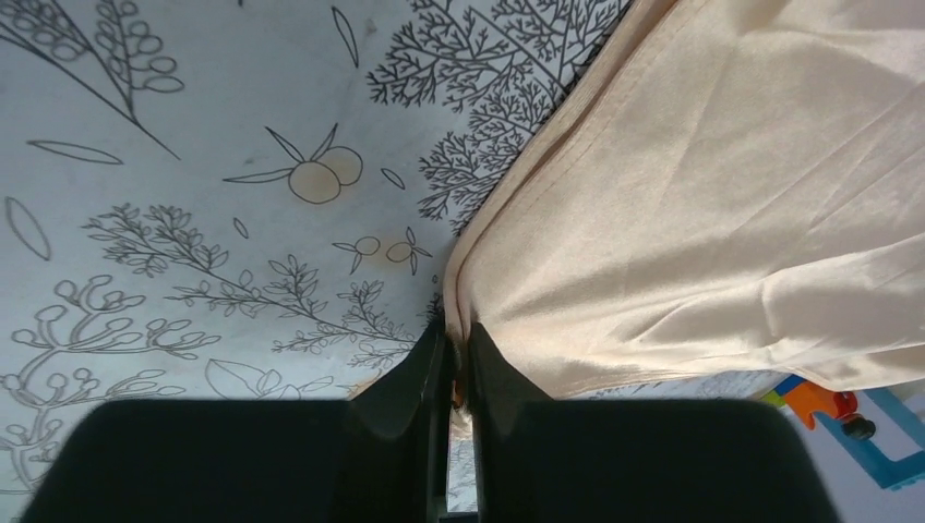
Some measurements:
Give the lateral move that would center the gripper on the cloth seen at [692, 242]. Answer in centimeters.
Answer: right by 8.2 centimeters
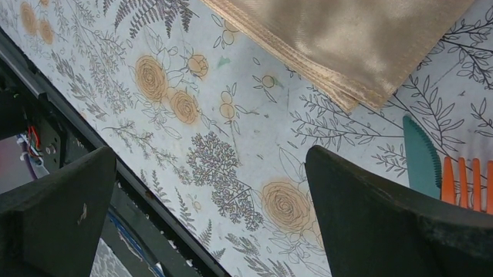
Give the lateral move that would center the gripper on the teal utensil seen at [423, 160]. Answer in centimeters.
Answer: right by 10.5 centimeters
